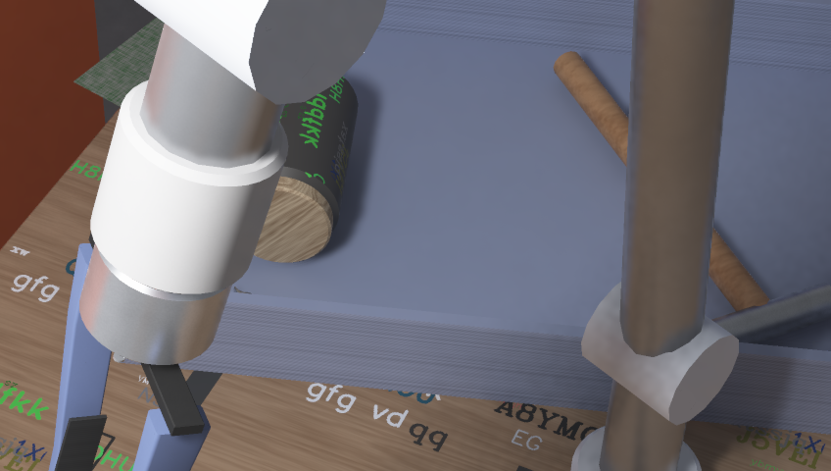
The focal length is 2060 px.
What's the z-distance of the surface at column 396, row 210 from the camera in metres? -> 1.59
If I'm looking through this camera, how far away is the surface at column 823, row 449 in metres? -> 1.44
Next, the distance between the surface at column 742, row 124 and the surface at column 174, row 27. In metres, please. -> 1.01
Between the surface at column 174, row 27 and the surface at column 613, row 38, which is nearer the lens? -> surface at column 174, row 27
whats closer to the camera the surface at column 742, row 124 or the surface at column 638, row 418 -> surface at column 638, row 418
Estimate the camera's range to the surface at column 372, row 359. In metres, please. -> 1.45
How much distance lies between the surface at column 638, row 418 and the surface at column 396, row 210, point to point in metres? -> 0.35
